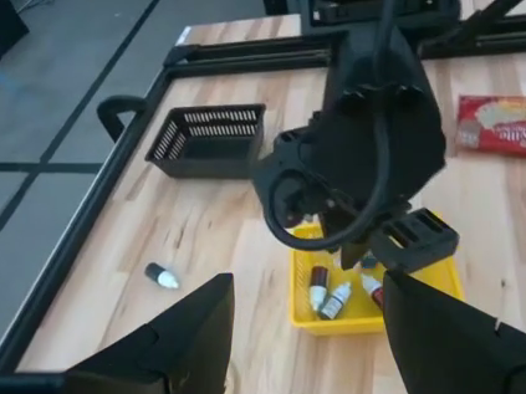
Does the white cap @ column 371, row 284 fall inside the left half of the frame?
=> no
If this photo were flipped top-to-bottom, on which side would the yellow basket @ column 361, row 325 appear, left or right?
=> right
